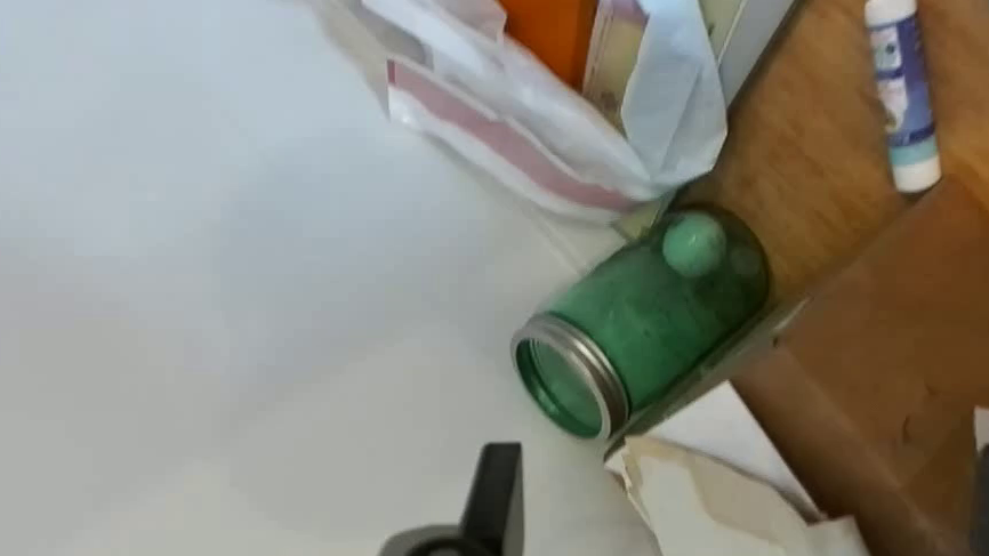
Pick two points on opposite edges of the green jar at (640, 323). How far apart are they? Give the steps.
Real size ~ 18.1 cm
Edge pixels: (538, 403), (751, 237)
Size in the image = sqrt((751 - 538)**2 + (403 - 237)**2) = 270 px
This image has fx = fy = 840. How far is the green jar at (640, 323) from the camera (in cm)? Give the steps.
Distance from the camera = focal length * real size / size in the image = 840 * 18.1 / 270 = 56.3 cm
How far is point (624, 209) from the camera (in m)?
0.60
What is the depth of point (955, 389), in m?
0.37
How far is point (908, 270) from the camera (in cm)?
38.8
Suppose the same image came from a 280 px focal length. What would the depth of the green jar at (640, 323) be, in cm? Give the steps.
Distance from the camera = focal length * real size / size in the image = 280 * 18.1 / 270 = 18.8 cm
